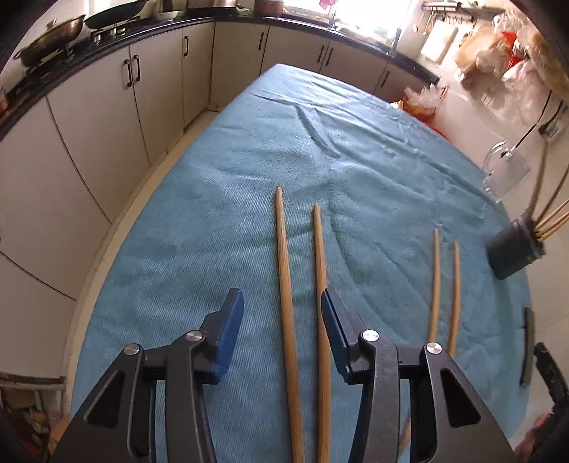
Of the spot at pixel (x=217, y=162) and the spot at pixel (x=459, y=213), the more distant from the viewpoint is the spot at pixel (x=459, y=213).
The distance from the camera to the spot at pixel (x=391, y=121) is 34 centimeters.
Checking the spot at pixel (x=124, y=169) against the spot at pixel (x=467, y=208), the farther from the camera turns out to be the spot at pixel (x=124, y=169).
